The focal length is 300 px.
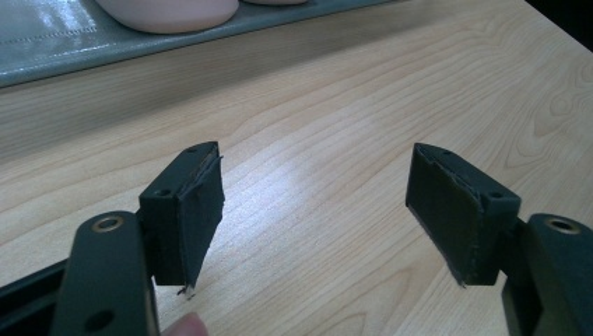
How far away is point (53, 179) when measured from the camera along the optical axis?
0.140 metres

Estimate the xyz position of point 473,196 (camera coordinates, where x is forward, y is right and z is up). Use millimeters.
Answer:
(75, 44, -7)

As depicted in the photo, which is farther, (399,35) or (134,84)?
(399,35)

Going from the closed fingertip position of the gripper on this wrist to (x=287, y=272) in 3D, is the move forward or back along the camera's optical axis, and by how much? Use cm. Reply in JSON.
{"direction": "forward", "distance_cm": 3.9}

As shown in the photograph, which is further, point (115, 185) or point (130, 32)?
point (130, 32)

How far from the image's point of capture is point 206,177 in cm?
8.8

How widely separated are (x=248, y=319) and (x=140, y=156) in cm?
9.8

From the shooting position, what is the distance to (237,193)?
16.4 centimetres

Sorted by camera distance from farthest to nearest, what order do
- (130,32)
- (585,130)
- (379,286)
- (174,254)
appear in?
(585,130) > (130,32) > (379,286) > (174,254)

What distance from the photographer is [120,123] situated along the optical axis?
164 millimetres

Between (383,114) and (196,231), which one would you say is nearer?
(196,231)

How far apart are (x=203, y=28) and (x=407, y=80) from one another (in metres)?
0.172

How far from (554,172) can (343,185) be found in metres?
0.206

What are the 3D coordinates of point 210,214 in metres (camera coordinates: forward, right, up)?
(0.094, -0.027, -0.014)

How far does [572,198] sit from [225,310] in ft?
0.936

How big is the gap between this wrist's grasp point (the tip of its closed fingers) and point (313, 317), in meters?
0.075

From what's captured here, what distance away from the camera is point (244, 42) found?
0.745 feet

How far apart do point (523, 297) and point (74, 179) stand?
174 mm

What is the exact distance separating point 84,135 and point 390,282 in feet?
0.586

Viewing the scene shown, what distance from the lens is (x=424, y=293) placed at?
0.165 metres

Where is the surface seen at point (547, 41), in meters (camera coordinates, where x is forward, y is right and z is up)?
(0.411, 0.343, 0.173)

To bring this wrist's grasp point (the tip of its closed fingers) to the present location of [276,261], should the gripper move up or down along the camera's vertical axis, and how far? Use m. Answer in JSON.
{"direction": "down", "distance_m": 0.044}

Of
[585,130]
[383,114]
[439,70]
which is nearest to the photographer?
[383,114]

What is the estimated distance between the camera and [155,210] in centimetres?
7.1

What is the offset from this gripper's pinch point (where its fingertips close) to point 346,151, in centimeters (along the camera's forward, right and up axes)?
(9.0, 2.3, 1.3)

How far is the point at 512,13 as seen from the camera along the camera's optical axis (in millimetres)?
427

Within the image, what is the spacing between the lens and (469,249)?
7.7cm
